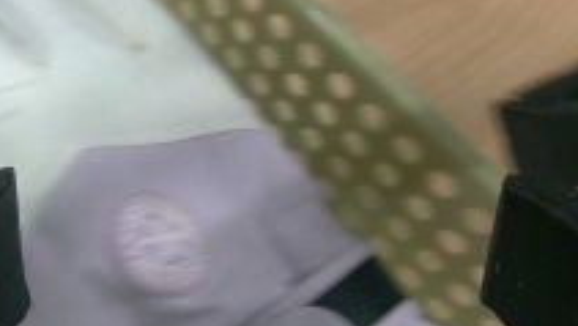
farther target (the surface at 138,61, the surface at 390,47):
the surface at 390,47
depth reading for the surface at 516,280:
9.4cm
measured depth of the surface at 6,305:
8.6cm
estimated depth of the surface at 247,212:
17.5cm
farther from viewpoint the surface at 343,108 vs the surface at 423,1:
the surface at 423,1
est. distance the surface at 343,108 to the surface at 6,305:
13.7cm
